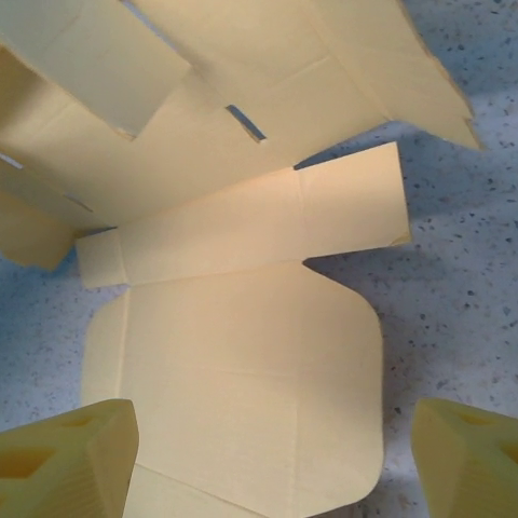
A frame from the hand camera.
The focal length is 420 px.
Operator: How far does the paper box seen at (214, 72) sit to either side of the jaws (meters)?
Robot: left 0.020 m
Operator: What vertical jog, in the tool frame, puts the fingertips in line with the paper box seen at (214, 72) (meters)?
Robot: up 0.067 m
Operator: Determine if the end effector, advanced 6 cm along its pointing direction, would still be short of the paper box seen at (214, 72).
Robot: yes
